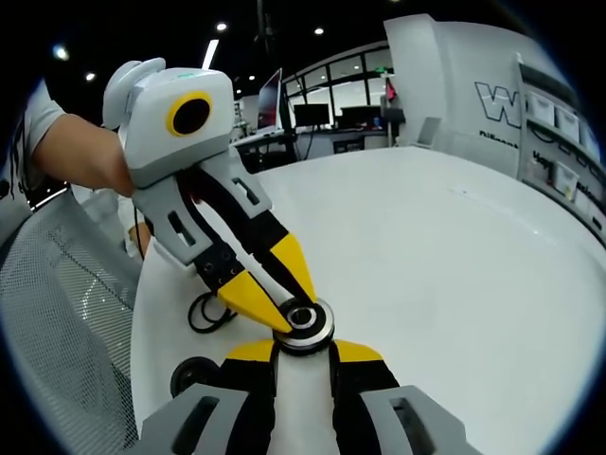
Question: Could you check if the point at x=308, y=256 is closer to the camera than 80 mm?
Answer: No.

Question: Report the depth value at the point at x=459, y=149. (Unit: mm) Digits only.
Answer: 1347

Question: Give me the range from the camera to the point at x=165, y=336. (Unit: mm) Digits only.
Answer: 133

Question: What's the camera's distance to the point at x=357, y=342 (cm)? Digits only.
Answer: 12.4

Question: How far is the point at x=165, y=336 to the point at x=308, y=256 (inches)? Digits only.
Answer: 6.5

